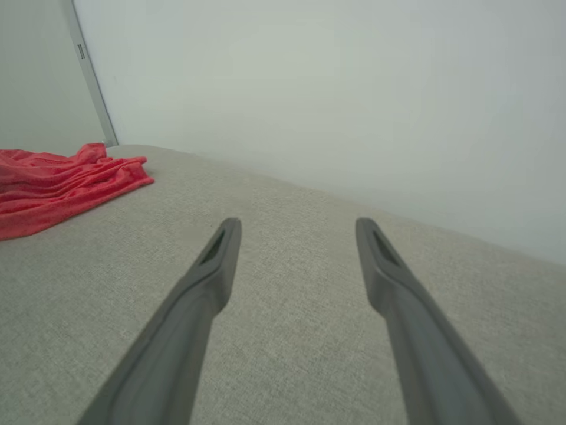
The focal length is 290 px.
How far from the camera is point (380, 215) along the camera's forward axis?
0.360 metres

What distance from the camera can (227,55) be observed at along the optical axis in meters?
0.575

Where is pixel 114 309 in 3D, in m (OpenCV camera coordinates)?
(-0.137, 0.079, 0.238)

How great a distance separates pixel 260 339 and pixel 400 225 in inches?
8.61

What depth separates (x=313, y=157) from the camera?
0.574 metres

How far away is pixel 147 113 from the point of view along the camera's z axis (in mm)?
806

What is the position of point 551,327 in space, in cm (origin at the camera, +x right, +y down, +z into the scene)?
(21.6, 9.3, 21.5)

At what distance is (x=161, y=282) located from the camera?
260 millimetres

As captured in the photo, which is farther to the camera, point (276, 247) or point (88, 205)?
point (88, 205)

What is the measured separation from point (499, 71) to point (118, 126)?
0.986 m

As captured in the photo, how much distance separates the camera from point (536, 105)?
349mm

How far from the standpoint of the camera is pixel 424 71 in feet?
1.322

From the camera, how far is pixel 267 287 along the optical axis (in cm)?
25.4

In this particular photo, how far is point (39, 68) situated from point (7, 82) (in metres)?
0.083

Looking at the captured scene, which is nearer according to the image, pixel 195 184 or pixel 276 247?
pixel 276 247

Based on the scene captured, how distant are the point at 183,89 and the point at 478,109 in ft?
2.000

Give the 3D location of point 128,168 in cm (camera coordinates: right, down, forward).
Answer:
(-21.7, -6.2, 40.9)

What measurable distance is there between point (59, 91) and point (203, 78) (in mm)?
467

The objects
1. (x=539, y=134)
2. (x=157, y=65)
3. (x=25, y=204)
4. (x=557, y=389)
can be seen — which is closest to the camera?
(x=557, y=389)

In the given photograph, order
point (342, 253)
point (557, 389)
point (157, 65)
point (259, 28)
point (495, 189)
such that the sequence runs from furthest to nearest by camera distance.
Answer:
point (157, 65)
point (259, 28)
point (495, 189)
point (342, 253)
point (557, 389)

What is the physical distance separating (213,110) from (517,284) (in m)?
0.633

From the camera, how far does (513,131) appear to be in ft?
1.234

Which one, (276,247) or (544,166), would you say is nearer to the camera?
(276,247)
